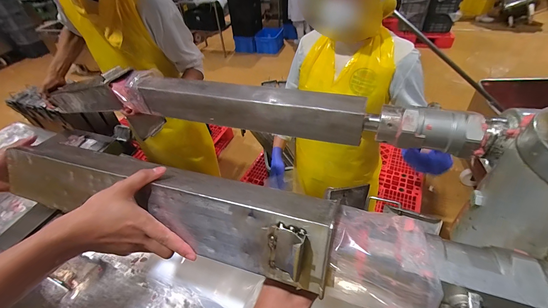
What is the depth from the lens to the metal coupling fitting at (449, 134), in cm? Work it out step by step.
Edges: (376, 121), (527, 124)
Physical span parallel to the image plane ≈ 28.3 cm
Span in pixels = √((527 − 376)² + (124 − 121)²) = 151 px
Focal length ≈ 250 px
Depth = focal length × physical span / span in pixels = 250 × 28.3 / 151 = 46.9 cm
